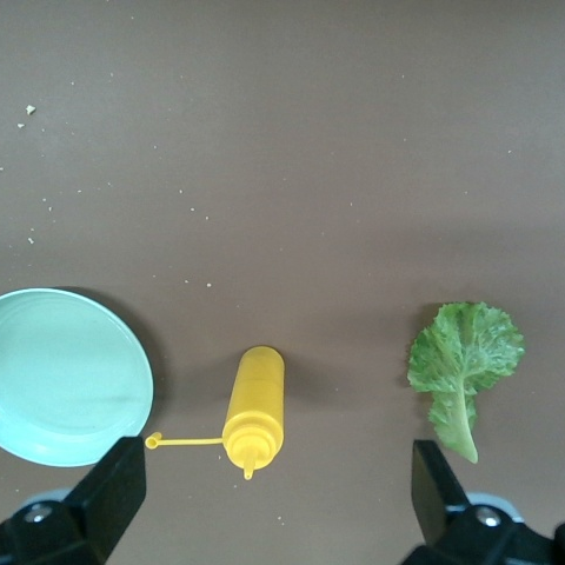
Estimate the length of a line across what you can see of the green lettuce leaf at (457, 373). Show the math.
Real size ~ 13.9 cm
Edges: (434, 426), (487, 306)
Size in the image = sqrt((487 - 434)**2 + (426 - 306)**2) = 131 px
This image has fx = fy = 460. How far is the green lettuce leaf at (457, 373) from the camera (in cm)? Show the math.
Distance = focal length * real size / size in the image = 460 * 13.9 / 131 = 48.8 cm
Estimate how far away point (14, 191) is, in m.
0.431
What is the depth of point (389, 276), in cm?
46.3
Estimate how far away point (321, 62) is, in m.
0.409
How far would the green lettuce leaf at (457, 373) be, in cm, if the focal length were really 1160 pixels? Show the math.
Distance = focal length * real size / size in the image = 1160 * 13.9 / 131 = 123.1 cm
